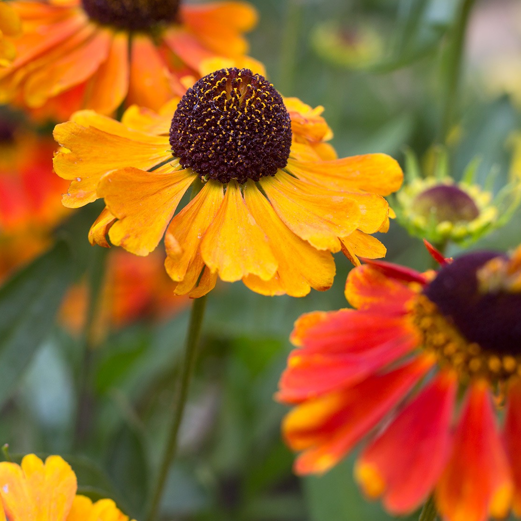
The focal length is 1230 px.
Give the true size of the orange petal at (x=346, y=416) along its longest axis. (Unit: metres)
about 0.021 m
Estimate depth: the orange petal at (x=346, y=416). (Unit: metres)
about 0.161 m
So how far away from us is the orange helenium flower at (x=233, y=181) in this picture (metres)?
about 0.186 m
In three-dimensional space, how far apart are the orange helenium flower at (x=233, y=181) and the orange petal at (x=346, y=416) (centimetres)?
about 4.2 cm
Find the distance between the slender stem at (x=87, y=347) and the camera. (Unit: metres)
about 0.243 m
